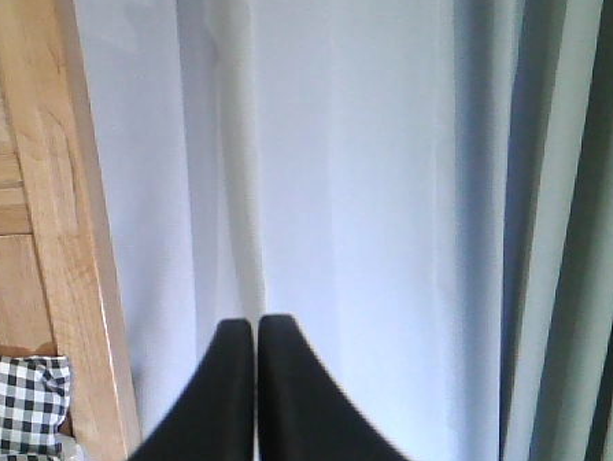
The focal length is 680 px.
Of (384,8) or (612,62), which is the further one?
(612,62)

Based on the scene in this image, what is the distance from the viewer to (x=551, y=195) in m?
0.869

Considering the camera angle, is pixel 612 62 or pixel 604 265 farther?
pixel 604 265

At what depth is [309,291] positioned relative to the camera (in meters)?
0.796

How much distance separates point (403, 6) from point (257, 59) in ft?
0.541

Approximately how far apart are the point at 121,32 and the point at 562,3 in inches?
19.32

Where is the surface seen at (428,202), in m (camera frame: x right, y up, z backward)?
(0.136, 0.032, -0.776)

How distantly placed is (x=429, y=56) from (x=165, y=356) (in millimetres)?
469

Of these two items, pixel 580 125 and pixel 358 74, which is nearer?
pixel 358 74

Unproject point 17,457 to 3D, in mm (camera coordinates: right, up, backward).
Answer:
(-291, -228, -684)

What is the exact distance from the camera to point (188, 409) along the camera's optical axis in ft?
0.289

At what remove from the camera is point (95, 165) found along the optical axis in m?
0.684

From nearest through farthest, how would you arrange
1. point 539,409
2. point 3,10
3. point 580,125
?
point 3,10
point 580,125
point 539,409

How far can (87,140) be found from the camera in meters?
0.663

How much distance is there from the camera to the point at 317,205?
778 millimetres

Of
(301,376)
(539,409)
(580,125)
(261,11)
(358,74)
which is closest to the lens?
(301,376)

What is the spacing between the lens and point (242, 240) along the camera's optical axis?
76.0 centimetres

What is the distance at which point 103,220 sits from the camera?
0.709 meters

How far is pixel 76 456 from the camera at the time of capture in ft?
2.432

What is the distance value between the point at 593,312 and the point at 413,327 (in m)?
0.279

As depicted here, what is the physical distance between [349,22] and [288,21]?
0.229 ft

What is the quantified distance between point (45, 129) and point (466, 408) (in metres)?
0.688

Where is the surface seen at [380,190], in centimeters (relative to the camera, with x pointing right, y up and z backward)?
(8.3, 4.6, -77.6)
